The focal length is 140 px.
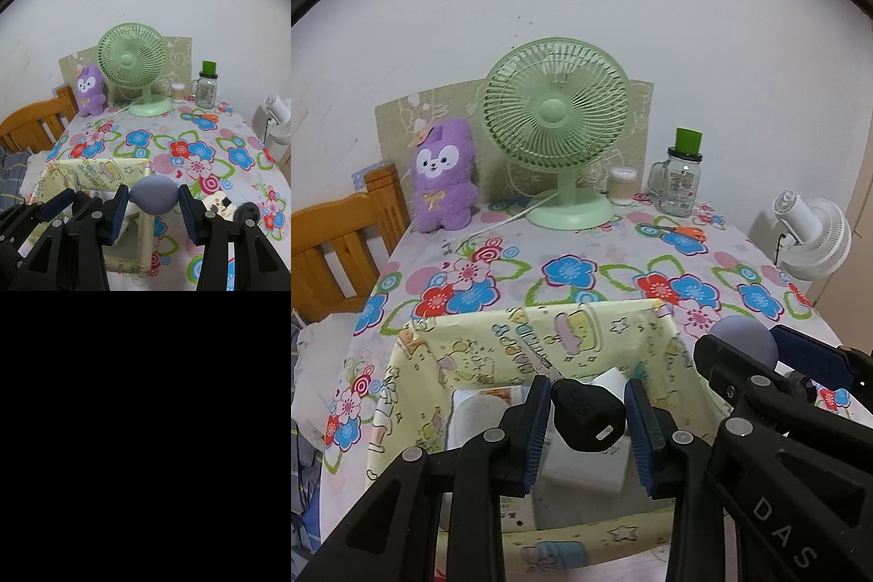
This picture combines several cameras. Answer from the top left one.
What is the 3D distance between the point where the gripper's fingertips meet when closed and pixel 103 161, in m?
0.111

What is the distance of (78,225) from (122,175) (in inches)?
5.86

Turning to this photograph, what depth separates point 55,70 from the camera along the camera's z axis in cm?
48.8

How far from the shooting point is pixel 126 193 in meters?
0.116

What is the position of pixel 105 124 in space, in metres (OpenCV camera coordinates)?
(-0.145, -0.076, 0.477)

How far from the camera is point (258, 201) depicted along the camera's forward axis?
0.199 metres

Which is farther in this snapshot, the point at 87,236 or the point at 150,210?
the point at 150,210

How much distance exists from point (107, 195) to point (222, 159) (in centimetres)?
27.6

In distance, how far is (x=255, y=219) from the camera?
16.4 centimetres

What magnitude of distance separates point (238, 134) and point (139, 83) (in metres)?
0.344

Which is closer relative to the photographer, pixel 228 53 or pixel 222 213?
pixel 222 213

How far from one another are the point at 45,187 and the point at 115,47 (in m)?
0.372

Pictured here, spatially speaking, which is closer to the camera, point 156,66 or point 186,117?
point 156,66

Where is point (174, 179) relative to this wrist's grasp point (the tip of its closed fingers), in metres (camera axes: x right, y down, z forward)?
(0.053, 0.026, 0.152)

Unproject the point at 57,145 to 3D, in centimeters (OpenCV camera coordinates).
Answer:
(-32.2, -0.4, 42.8)

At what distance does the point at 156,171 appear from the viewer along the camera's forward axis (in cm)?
29.8

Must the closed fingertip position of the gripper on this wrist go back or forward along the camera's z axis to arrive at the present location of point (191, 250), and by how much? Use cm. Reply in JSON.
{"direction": "forward", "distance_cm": 4.0}

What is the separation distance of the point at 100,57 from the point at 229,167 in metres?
0.466

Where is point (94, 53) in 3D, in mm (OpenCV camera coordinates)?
(-224, -394, 465)

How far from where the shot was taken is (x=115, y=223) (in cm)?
7.5

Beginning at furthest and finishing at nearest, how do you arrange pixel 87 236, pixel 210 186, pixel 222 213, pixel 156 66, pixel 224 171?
1. pixel 156 66
2. pixel 224 171
3. pixel 210 186
4. pixel 222 213
5. pixel 87 236

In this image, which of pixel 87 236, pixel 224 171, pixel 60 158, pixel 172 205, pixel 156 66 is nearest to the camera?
pixel 87 236

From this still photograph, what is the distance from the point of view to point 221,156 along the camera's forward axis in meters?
0.308

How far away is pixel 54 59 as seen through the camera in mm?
454

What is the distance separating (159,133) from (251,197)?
0.297 m

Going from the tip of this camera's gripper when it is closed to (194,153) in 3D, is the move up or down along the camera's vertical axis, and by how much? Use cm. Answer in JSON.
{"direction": "up", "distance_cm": 2.5}

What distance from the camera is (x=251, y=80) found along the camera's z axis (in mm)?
503
